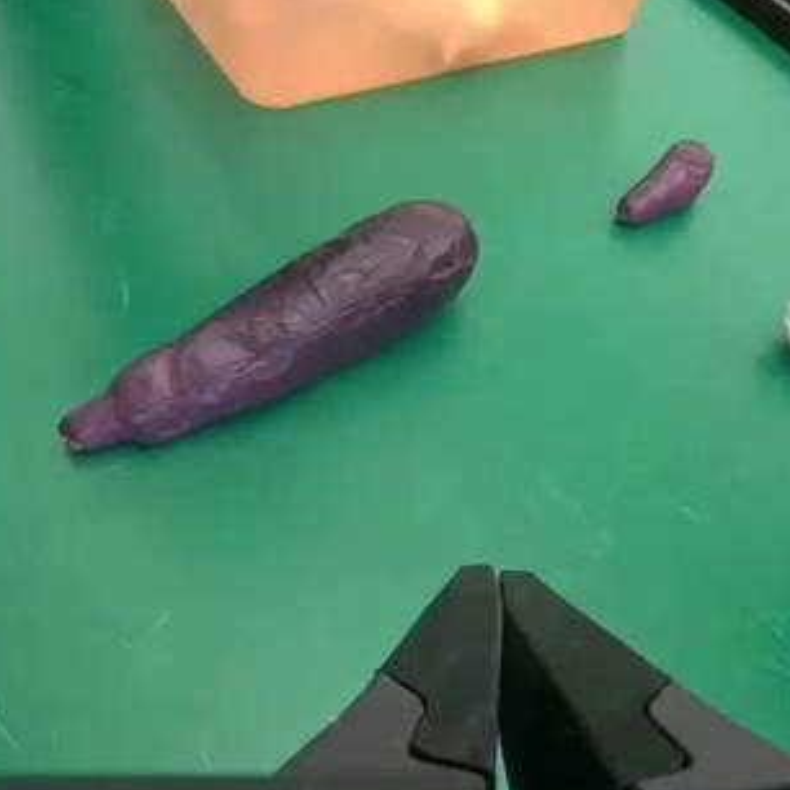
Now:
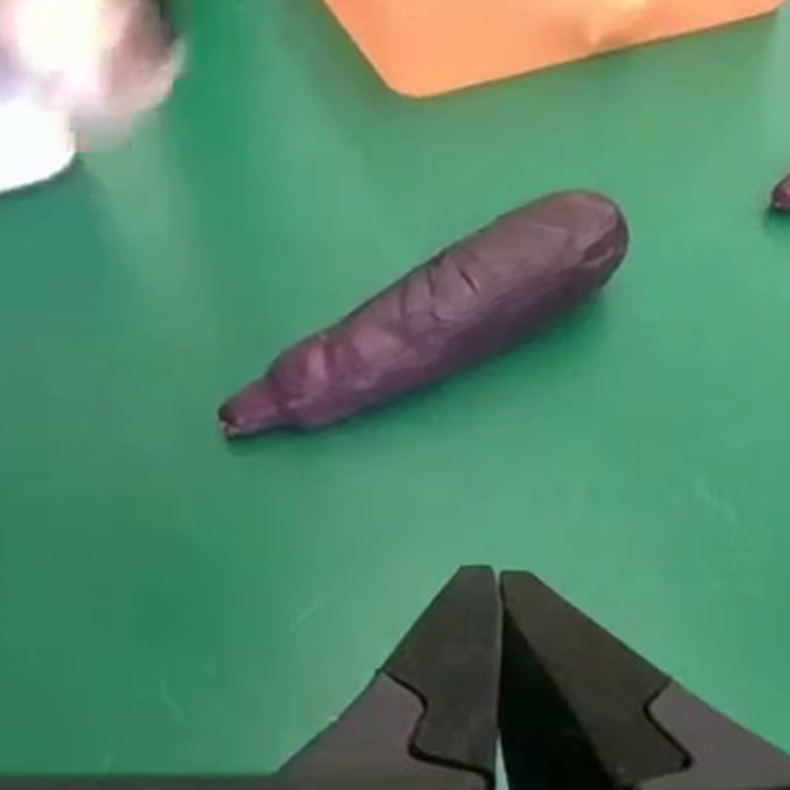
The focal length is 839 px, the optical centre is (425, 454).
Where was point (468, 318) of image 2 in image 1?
[317, 329]
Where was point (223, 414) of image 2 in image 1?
[63, 429]
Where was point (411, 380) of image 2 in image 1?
[260, 389]
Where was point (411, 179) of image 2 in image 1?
[266, 189]
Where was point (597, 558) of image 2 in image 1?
[449, 561]
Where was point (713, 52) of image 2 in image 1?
[563, 71]
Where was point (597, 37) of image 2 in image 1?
[452, 54]
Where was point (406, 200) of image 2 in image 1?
[260, 209]
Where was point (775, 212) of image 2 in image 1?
[619, 224]
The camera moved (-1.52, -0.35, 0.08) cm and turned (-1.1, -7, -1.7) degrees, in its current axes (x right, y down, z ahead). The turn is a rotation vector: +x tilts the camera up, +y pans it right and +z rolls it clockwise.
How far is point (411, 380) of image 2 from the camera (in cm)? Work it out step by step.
In image 1: (260, 389)
Lens distortion: small
With the camera's turn undone = (260, 389) rotated by (1.1, 7, 1.7) degrees = (366, 371)
Disparity in x = 366 - 411 = -45 px
Pixels from centre = 366 - 425 = -59 px
Depth = (focal length × move right - pixels from centre × move ahead) / disparity = (839 × (-1.52) - (-59) × 0.08) / (-45) = (-1275.28 - (-4.72)) / (-45) = -1270.56 / (-45) = 28.2 cm
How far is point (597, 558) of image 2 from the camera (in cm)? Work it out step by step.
In image 1: (449, 561)
Lens distortion: small
With the camera's turn undone = (449, 561) rotated by (1.1, 7, 1.7) degrees = (549, 548)
Disparity in x = 549 - 597 = -48 px
Pixels from centre = 549 - 425 = 124 px
Depth = (focal length × move right - pixels from centre × move ahead) / disparity = (839 × (-1.52) - 124 × 0.08) / (-48) = (-1275.28 - 9.92) / (-48) = -1285.2 / (-48) = 26.8 cm
